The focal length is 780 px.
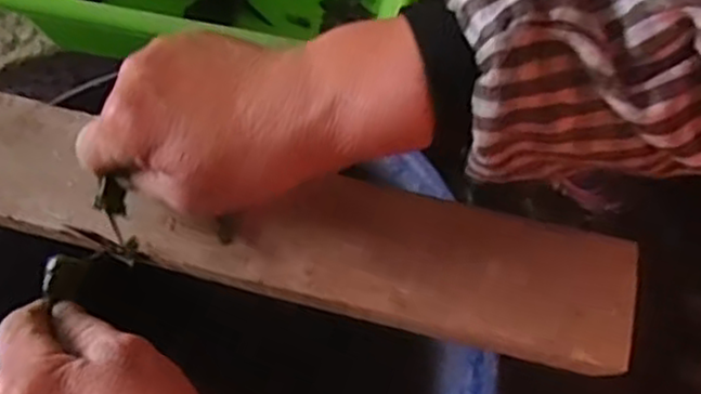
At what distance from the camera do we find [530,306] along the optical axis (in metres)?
0.358

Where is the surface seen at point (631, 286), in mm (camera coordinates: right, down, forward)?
(126, 40, 359)

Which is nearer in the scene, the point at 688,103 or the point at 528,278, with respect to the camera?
the point at 688,103

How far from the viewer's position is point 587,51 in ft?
0.834

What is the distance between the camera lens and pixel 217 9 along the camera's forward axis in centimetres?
60.3

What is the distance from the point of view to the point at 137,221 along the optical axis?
1.160 feet

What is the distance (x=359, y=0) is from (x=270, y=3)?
0.228 ft

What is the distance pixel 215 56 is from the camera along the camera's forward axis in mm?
307

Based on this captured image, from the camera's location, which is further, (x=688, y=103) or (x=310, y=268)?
(x=310, y=268)

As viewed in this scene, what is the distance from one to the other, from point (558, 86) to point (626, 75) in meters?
0.023

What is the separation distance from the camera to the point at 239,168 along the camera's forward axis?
291 mm

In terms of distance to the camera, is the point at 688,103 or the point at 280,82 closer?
the point at 688,103

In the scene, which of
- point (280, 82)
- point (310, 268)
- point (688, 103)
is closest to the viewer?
point (688, 103)

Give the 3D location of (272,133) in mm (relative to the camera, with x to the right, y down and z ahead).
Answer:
(-29, -23, 287)

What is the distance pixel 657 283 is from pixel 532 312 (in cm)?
44.8

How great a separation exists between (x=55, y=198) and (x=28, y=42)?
28.5cm

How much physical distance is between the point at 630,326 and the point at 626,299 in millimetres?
12

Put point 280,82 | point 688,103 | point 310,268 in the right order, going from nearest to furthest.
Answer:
point 688,103 < point 280,82 < point 310,268

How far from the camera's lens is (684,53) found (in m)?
0.261

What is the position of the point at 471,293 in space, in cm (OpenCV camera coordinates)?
(5.5, 4.4, 35.9)

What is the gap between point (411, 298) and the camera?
0.356 m

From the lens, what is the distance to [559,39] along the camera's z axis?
26.0 cm

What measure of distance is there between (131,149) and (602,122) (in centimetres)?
17.2
